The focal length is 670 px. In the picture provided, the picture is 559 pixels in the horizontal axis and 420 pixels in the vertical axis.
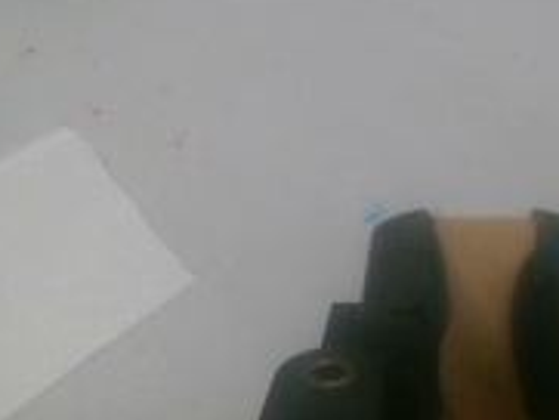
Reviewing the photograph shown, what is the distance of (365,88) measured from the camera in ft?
1.068

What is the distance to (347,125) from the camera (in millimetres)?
310

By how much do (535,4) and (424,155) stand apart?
136 millimetres

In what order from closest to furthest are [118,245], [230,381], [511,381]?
[511,381], [230,381], [118,245]

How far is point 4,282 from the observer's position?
27.3cm

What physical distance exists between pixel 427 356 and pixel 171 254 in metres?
0.205

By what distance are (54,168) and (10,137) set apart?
3.0 centimetres

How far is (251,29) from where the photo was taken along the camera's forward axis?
1.182ft

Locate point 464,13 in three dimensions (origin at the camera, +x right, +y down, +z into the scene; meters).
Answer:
(0.100, -0.107, 0.358)

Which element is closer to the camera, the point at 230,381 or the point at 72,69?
the point at 230,381

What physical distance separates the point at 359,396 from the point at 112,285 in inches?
8.27

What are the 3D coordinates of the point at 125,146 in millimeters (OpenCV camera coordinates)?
(-64, -27, 313)

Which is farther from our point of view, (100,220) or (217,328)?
(100,220)

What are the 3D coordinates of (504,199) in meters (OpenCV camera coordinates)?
(0.096, -0.005, 0.274)

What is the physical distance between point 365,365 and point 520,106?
10.53 inches

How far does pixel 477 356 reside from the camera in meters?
0.089

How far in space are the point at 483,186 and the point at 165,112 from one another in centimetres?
14.8

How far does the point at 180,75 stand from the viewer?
34.2 cm

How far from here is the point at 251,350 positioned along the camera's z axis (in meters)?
0.242

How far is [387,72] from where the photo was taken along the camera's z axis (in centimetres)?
33.2

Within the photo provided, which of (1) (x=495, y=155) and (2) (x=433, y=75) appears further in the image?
(2) (x=433, y=75)

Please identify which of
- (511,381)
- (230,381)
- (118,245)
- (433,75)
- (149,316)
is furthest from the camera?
(433,75)

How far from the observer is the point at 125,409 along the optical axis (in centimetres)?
23.4
